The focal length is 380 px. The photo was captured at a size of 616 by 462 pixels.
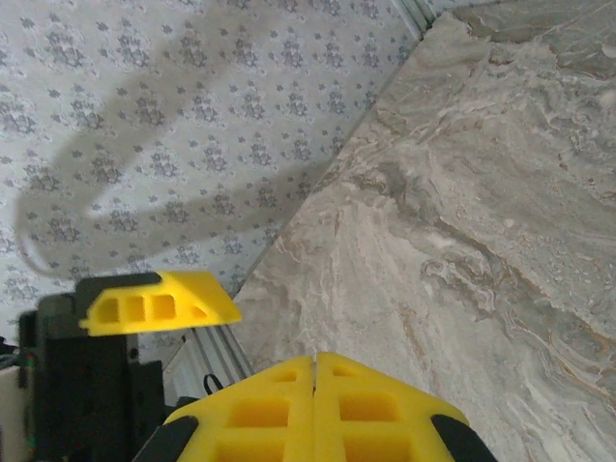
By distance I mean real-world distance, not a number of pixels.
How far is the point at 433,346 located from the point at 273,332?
10.53 inches

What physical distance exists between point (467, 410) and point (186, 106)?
0.577 metres

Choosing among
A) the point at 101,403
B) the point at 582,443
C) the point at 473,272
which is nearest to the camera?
the point at 101,403

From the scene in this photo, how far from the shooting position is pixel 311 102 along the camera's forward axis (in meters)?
0.722

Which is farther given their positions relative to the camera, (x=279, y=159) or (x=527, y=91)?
(x=279, y=159)

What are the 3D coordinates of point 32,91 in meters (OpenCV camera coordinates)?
(-0.379, -0.193, 0.516)

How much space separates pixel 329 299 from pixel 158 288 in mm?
398

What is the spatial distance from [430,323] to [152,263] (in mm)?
496

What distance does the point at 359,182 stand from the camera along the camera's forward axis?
62.6 cm

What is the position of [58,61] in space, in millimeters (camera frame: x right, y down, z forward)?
(-345, -235, 519)

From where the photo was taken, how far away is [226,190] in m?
0.702

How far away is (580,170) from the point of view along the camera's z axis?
390 mm

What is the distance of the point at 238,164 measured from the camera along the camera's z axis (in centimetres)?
69.6

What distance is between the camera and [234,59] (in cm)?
62.8

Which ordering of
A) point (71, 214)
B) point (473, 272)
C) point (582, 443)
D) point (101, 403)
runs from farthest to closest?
point (71, 214) → point (473, 272) → point (582, 443) → point (101, 403)

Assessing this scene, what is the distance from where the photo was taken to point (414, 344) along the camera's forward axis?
0.423m

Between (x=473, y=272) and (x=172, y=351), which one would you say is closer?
(x=473, y=272)

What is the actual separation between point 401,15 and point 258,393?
0.841 m

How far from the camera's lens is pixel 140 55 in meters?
0.562

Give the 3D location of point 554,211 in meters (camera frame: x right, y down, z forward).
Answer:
(0.257, -0.021, 0.388)

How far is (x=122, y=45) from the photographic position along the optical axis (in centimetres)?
54.7

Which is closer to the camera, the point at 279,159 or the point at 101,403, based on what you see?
the point at 101,403

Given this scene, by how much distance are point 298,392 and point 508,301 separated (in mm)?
369
